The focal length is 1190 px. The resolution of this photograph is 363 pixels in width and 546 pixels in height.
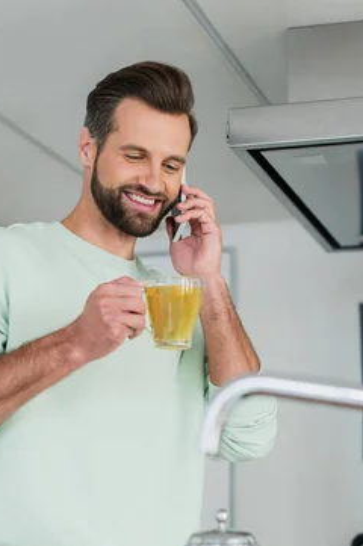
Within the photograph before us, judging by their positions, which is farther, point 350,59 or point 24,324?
point 350,59

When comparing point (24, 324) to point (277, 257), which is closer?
point (24, 324)

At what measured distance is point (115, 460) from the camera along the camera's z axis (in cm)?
169

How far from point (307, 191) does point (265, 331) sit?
1459mm

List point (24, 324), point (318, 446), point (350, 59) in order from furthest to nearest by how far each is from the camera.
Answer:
point (318, 446) → point (350, 59) → point (24, 324)

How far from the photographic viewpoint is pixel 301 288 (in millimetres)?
4020

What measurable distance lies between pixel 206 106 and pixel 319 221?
0.41 m

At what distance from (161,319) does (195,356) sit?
1.04 ft

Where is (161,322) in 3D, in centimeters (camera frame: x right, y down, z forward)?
(-3, 7, 160)

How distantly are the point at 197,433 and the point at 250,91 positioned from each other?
127 cm

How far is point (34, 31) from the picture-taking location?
2.55 meters

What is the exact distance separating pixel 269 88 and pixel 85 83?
443 millimetres

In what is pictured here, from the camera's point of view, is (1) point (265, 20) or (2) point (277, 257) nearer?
(1) point (265, 20)

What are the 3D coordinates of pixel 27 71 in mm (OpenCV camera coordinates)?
(-359, -470, 2785)

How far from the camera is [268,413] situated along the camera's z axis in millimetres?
1930

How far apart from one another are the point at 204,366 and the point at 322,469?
2053 mm

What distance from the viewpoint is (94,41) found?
260 cm

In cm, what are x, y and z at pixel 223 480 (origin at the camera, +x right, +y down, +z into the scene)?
(14, 69, 398)

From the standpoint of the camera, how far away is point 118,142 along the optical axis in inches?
73.6

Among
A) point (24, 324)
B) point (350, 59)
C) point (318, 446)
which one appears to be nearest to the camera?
point (24, 324)

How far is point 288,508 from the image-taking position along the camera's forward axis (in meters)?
3.90

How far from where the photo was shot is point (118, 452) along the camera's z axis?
1695 millimetres

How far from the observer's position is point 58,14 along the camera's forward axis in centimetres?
245
